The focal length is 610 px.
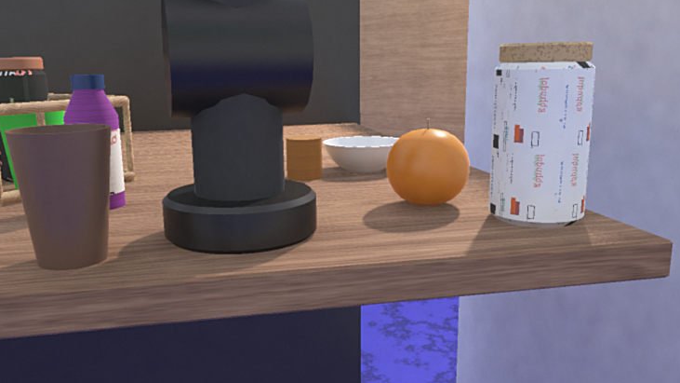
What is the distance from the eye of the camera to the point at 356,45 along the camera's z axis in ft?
4.379

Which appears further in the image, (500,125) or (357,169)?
(357,169)

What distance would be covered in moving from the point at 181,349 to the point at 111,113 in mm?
936

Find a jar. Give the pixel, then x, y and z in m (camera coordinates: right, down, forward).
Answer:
(541, 133), at (0.157, -0.045, 0.483)

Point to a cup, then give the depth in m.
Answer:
[64, 191], 0.392 m

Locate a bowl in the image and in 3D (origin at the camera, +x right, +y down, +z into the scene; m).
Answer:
(360, 155), at (0.024, -0.043, 0.731)

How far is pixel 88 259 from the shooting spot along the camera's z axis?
414mm

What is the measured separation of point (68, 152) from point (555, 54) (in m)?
0.359

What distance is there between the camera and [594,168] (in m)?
0.988

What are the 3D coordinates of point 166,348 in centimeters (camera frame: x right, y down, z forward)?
(-39.6, 36.0, 137.5)

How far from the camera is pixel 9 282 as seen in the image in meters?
0.384

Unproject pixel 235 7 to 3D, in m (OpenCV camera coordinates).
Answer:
(-0.074, -0.129, 0.427)

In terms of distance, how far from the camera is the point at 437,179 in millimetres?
547

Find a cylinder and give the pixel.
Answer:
(304, 157)

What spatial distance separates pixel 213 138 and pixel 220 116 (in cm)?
1.8

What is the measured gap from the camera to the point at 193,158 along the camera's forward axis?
18.44 inches

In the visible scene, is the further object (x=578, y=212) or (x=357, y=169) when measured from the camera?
(x=357, y=169)

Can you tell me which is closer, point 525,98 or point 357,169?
point 525,98

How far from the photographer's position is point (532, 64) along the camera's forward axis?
0.479m

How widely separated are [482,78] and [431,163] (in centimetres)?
86.7

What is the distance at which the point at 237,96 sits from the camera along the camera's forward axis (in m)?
0.439
